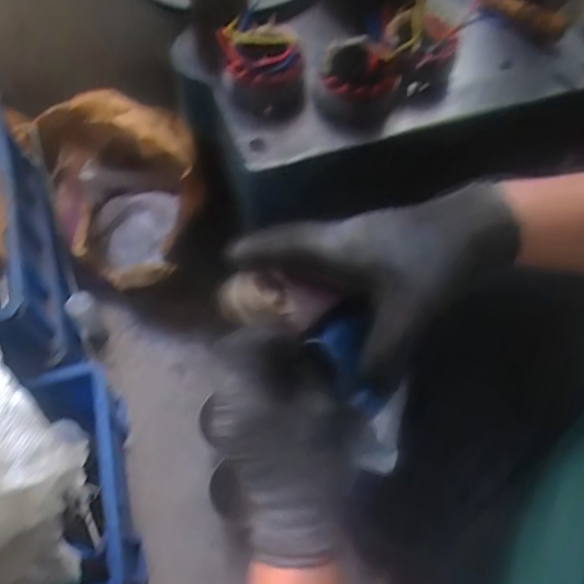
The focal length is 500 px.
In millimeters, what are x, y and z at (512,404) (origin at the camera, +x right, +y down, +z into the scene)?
(201, 103, 457)

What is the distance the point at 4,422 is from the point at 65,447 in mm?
54

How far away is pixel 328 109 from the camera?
0.525 meters

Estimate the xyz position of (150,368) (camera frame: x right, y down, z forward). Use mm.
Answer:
(-235, 128, 836)

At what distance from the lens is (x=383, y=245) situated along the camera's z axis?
0.334 metres

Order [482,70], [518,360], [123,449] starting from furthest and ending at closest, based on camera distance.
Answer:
1. [123,449]
2. [482,70]
3. [518,360]

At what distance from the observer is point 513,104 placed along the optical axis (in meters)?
0.571

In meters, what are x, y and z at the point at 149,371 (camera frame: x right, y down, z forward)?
(-0.236, 0.132, 0.834)

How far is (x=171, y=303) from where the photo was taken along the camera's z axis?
33.21 inches

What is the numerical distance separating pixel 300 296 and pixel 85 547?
22.74 inches

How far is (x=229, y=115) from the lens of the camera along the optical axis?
20.79 inches

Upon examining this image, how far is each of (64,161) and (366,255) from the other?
0.669m

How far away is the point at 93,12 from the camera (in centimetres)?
85.0

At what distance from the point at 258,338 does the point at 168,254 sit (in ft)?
1.604

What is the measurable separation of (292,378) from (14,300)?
424 millimetres

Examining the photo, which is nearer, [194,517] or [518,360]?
[518,360]

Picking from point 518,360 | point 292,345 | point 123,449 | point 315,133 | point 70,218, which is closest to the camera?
point 292,345

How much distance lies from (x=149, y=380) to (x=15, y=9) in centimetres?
68.2

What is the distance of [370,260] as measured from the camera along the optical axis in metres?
0.335

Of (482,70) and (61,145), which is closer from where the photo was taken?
(482,70)

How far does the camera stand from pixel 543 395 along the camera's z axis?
1.470ft

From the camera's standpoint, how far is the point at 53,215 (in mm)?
842

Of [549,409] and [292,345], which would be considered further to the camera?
[549,409]
